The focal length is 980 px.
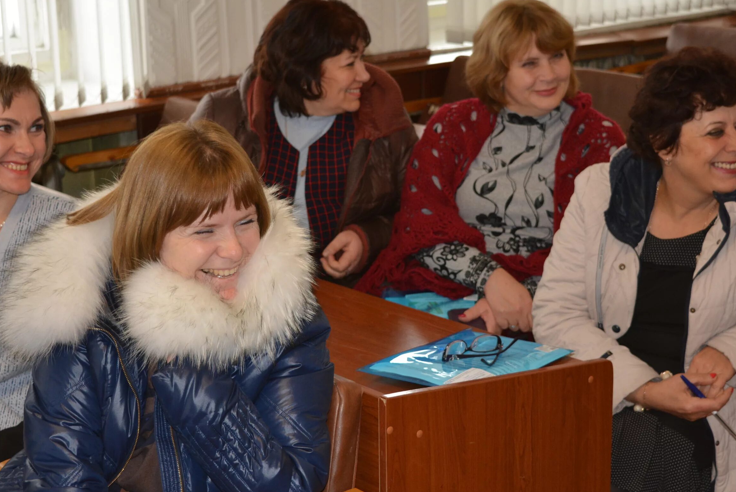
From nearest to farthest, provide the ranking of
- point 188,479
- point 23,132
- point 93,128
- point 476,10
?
1. point 188,479
2. point 23,132
3. point 93,128
4. point 476,10

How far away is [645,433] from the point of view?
6.72ft

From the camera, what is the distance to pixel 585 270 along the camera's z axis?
2184mm

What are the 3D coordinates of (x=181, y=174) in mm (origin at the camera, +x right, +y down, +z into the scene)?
(-290, -111, 1534)

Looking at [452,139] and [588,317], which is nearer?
[588,317]

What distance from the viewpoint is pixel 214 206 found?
5.08 feet

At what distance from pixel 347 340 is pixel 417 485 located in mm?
406

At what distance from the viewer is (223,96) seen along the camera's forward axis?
2814mm

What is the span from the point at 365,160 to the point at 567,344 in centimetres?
89

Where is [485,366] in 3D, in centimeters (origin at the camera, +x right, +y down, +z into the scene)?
(21, 22, 176)

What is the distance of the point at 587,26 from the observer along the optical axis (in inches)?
202

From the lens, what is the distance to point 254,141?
2.76 metres

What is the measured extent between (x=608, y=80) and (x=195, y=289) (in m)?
2.66

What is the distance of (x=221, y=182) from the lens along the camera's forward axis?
1.55 meters

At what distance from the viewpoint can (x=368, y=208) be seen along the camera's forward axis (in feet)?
9.10

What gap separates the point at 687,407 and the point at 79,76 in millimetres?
2557

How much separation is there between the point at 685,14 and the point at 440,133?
11.3 ft

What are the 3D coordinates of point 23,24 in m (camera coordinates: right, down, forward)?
(-1.19, -0.77, 3.41)

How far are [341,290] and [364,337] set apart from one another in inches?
11.8

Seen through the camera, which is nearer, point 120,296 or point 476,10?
point 120,296

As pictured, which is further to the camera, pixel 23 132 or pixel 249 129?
pixel 249 129

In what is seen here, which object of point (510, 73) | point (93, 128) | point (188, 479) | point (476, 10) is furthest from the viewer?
point (476, 10)

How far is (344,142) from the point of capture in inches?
110
